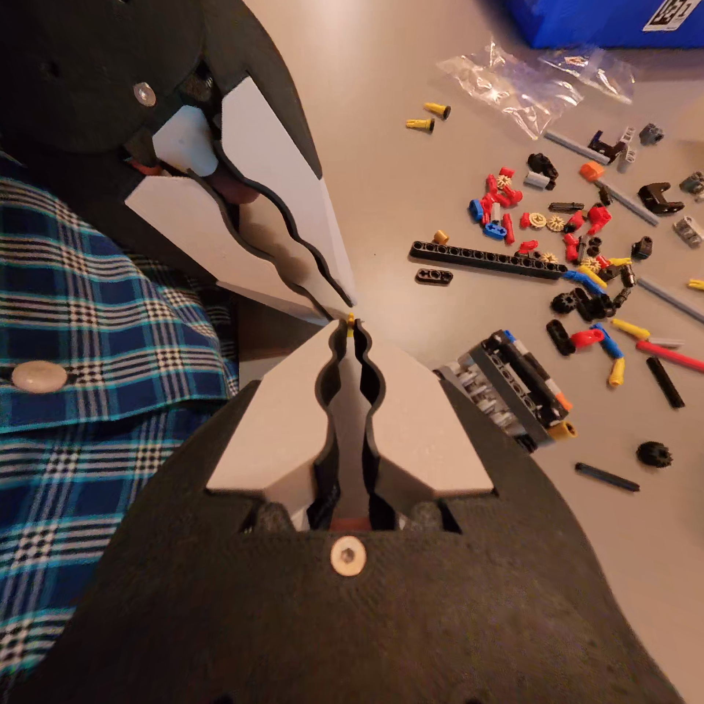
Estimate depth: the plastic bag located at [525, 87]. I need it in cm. 27 cm
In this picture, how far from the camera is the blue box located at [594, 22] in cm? 29 cm
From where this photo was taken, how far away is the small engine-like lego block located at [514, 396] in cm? 14 cm
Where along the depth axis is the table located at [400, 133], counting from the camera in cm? 24 cm
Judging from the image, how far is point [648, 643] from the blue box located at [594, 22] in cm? 49 cm
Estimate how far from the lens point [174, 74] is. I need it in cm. 10 cm
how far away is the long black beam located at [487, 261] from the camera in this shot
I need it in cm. 19 cm
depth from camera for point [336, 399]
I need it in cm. 16 cm
